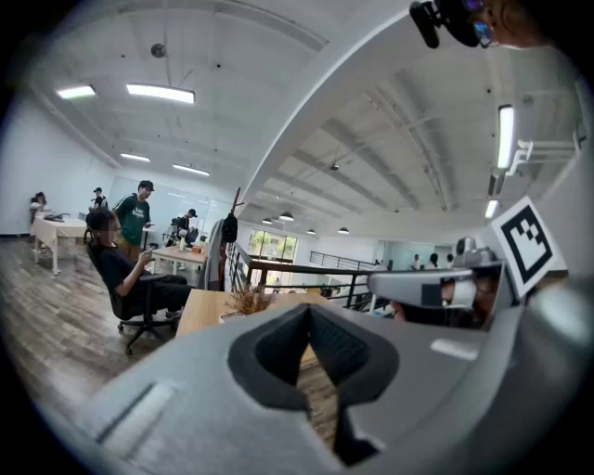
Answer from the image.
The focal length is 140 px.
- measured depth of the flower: 1.8 feet.
